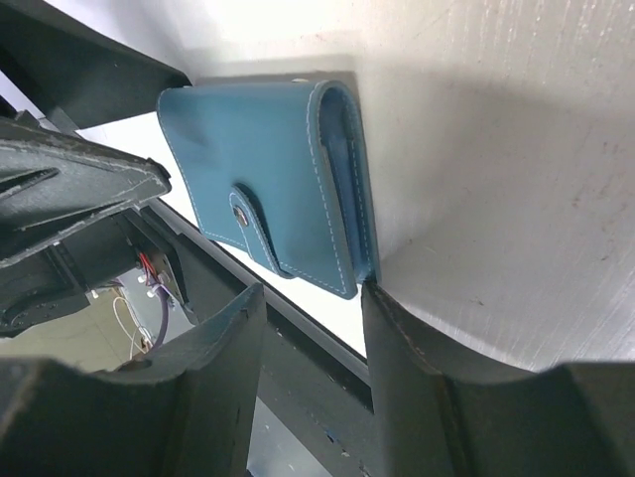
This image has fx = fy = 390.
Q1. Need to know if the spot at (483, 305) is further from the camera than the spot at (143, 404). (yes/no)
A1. Yes.

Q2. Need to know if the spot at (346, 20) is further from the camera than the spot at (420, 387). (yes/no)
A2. Yes.

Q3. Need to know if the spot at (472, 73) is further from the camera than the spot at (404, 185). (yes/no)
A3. No.

